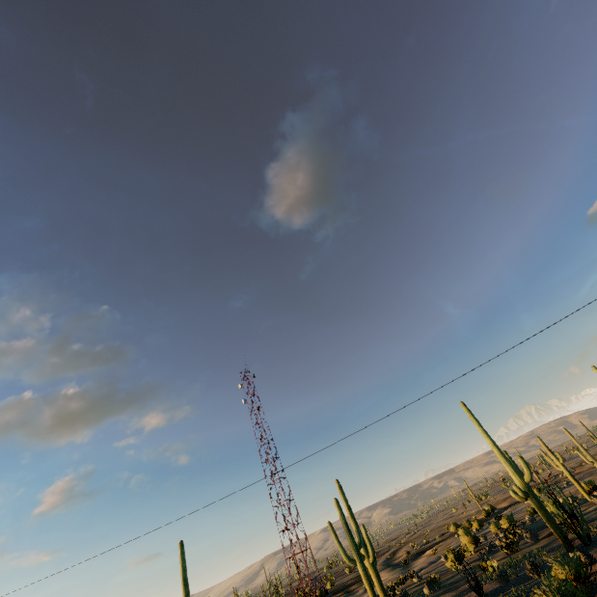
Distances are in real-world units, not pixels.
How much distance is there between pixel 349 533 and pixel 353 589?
48.4m

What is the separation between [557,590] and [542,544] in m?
20.3

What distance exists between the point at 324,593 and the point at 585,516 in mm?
56649

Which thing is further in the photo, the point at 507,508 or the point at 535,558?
the point at 507,508

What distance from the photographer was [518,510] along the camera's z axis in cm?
5813

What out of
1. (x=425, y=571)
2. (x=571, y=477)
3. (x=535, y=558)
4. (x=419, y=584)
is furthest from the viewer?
(x=425, y=571)

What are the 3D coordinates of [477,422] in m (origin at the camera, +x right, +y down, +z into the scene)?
(14.30, 10.12, 24.48)

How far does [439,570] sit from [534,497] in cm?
2144

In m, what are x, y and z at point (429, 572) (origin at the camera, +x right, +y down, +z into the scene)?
(15.56, 32.84, 36.17)

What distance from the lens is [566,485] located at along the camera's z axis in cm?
5934

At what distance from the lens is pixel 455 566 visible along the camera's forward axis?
29754mm

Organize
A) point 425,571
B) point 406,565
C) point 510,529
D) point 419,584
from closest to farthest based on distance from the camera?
point 419,584
point 510,529
point 425,571
point 406,565

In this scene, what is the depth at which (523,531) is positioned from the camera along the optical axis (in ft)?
103

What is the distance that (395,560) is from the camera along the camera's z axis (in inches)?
2811

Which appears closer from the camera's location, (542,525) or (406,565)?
(542,525)

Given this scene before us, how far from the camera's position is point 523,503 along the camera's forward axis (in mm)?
63802

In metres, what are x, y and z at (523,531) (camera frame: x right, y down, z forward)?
(23.09, 24.25, 31.36)

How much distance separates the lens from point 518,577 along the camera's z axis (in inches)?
777

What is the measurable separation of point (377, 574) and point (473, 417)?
14.8 metres

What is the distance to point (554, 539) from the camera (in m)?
24.9

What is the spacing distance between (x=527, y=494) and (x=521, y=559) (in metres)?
6.35

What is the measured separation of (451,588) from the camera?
24057 millimetres

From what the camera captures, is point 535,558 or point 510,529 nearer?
point 535,558
